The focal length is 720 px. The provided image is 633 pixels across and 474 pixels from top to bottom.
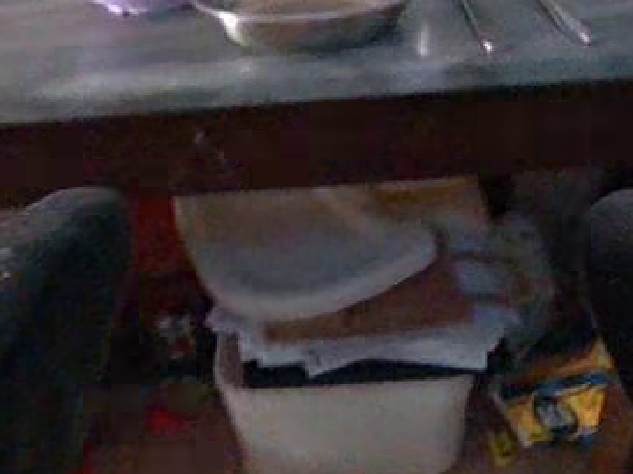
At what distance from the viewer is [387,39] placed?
0.43 meters

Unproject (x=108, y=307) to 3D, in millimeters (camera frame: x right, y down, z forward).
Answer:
(-27, 9, 95)

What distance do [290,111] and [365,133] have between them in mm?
46

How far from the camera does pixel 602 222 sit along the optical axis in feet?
0.32

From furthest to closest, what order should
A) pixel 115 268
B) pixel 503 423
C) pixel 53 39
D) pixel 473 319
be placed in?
1. pixel 503 423
2. pixel 473 319
3. pixel 53 39
4. pixel 115 268

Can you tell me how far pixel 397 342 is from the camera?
0.86 metres

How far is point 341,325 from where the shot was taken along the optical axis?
2.881 feet

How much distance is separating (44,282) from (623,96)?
1.298 feet

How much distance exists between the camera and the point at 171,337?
1.10 metres

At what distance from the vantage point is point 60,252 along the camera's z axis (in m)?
0.08

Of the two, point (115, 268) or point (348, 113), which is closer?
point (115, 268)

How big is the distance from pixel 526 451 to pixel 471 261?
0.28m

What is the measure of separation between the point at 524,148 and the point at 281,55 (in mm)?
155

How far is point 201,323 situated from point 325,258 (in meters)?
0.28

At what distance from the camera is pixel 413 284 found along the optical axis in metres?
0.92

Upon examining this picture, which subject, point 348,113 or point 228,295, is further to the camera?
point 228,295

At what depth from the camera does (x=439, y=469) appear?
98.8 cm

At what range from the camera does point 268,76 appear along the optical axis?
1.299 feet

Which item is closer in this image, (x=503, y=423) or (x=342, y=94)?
(x=342, y=94)

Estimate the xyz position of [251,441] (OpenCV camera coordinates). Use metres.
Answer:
(-0.083, 0.263, 0.942)

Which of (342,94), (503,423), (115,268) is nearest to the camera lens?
(115,268)

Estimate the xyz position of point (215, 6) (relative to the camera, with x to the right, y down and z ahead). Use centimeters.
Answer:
(-6.1, -14.1, 42.9)

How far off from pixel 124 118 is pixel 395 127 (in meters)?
0.15
